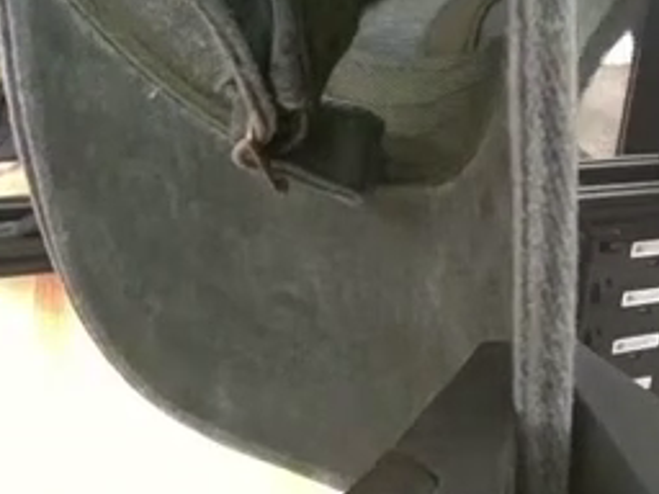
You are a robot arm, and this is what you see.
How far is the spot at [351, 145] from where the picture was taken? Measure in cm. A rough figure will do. About 16 cm
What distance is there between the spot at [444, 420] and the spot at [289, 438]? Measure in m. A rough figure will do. About 0.11 m
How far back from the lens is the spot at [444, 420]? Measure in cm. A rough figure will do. About 8 cm
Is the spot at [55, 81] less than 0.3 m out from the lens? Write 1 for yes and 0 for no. 1
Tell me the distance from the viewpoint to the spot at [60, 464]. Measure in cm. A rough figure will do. About 36 cm
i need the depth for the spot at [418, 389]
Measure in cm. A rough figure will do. About 17 cm
